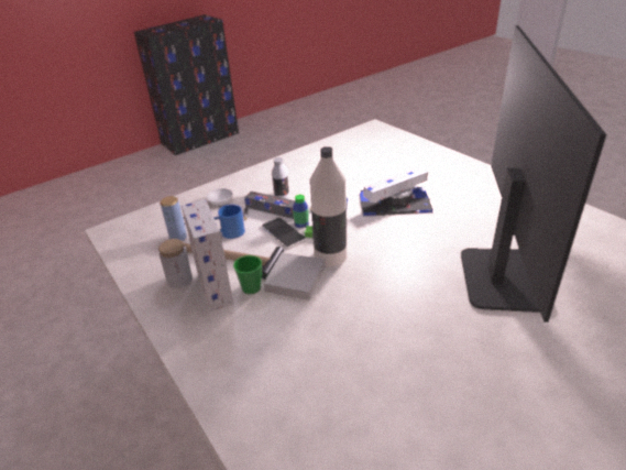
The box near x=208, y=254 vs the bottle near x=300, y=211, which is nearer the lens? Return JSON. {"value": "box"}
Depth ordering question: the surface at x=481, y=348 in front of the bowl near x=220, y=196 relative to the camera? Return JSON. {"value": true}
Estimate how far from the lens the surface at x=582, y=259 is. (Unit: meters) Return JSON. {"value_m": 1.30}
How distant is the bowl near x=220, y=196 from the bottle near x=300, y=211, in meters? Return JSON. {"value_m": 0.34}
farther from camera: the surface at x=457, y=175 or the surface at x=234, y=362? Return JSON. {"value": "surface at x=457, y=175"}
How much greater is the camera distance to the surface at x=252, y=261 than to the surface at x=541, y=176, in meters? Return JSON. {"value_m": 0.28}
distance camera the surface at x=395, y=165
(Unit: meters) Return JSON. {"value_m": 1.74}
